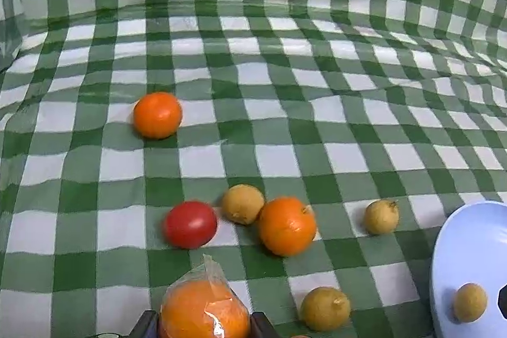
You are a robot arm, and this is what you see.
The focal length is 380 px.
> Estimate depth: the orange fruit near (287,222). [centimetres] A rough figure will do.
24 centimetres
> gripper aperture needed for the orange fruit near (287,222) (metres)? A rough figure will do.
0.04 metres
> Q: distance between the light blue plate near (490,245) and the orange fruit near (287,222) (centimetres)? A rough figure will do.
19 centimetres
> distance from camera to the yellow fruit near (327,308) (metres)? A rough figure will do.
0.21 metres
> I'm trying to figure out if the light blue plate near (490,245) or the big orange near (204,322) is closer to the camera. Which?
The big orange
